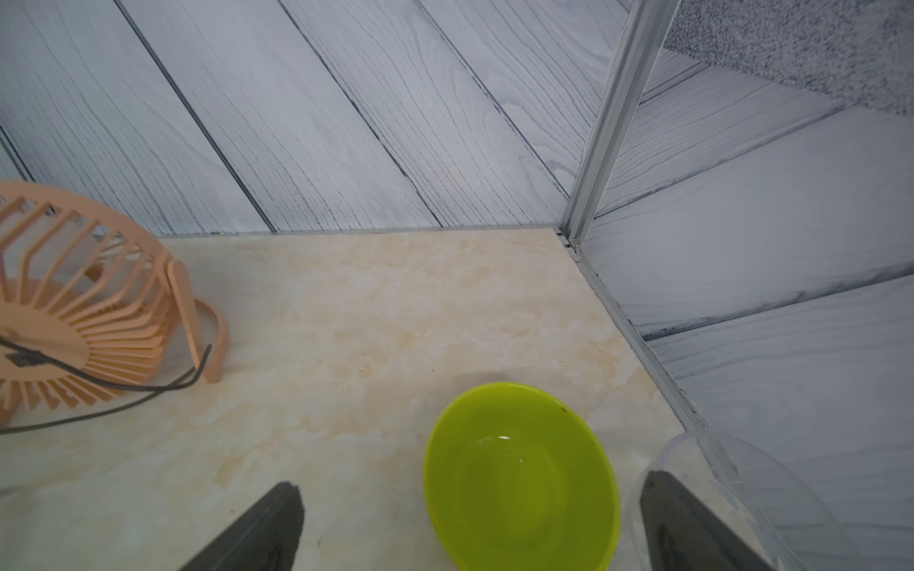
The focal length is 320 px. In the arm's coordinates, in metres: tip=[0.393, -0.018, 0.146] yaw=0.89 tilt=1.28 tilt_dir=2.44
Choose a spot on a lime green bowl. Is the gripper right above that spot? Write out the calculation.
Lime green bowl: at (520, 474)
Where the gripper would land: (450, 559)
Error right in the picture ~ 0.050 m
Error up in the picture ~ 0.053 m
Picture right, in the arm's axes = (cos(yaw), sin(yaw)) = (cos(0.89), sin(0.89)) = (0.629, 0.777)
Picture up, in the arm's axes = (-sin(yaw), cos(yaw)) = (-0.777, 0.629)
Move = error right * picture right + error up * picture up = 0.050 * (0.629, 0.777) + 0.053 * (-0.777, 0.629) = (-0.010, 0.072) m
Goal = tip + move = (0.393, -0.018) + (-0.010, 0.072) = (0.383, 0.054) m
Distance to move = sqrt((-0.010)**2 + 0.072**2) = 0.073 m
Lined up (within 0.02 m)? 0.073 >= 0.02, so no
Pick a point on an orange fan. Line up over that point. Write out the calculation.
Orange fan: at (73, 317)
Where the gripper would land: (450, 559)
Error right in the picture ~ -0.215 m
Error up in the picture ~ 0.090 m
Picture right, in the arm's axes = (cos(yaw), sin(yaw)) = (cos(0.89), sin(0.89)) = (0.629, 0.777)
Picture up, in the arm's axes = (-sin(yaw), cos(yaw)) = (-0.777, 0.629)
Move = error right * picture right + error up * picture up = -0.215 * (0.629, 0.777) + 0.090 * (-0.777, 0.629) = (-0.205, -0.110) m
Goal = tip + move = (0.393, -0.018) + (-0.205, -0.110) = (0.188, -0.128) m
Distance to move = sqrt((-0.205)**2 + (-0.110)**2) = 0.233 m
Lined up before moving (within 0.02 m)? 0.233 >= 0.02, so no
